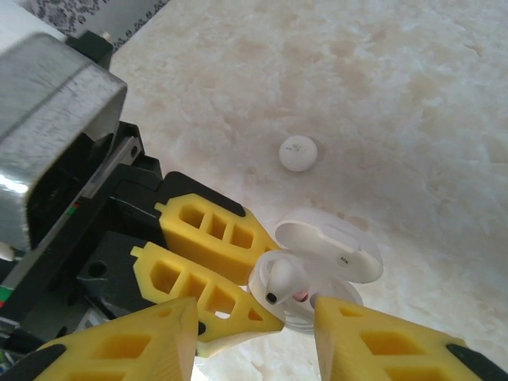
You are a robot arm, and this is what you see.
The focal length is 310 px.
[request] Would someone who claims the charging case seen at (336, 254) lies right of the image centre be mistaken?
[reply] no
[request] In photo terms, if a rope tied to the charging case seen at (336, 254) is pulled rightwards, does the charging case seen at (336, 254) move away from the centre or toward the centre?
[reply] away from the centre
